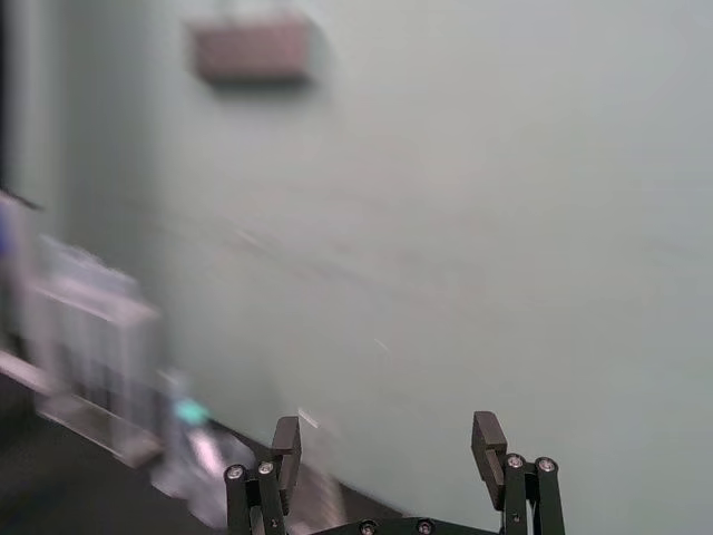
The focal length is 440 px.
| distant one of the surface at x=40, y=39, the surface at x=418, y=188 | surface at x=40, y=39 |
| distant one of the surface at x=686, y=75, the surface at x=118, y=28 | surface at x=118, y=28 |
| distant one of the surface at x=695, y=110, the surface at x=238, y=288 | surface at x=238, y=288 |
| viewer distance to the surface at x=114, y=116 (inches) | 39.8 |
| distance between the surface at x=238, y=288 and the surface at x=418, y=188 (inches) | 19.6 |
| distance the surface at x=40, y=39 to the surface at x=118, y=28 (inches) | 6.2 |
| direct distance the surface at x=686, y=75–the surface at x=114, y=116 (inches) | 42.8 |
